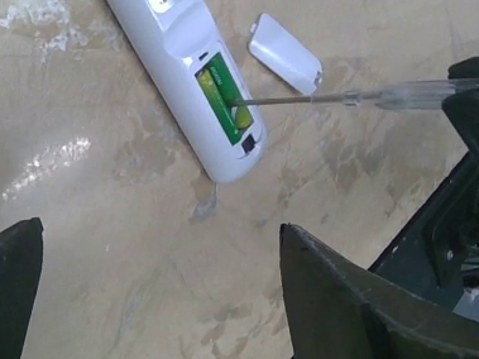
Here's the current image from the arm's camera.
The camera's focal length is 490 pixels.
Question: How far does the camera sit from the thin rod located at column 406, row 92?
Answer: 19.6cm

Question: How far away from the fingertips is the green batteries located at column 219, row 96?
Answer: 11.7cm

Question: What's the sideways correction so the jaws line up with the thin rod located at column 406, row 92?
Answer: 9.7cm right

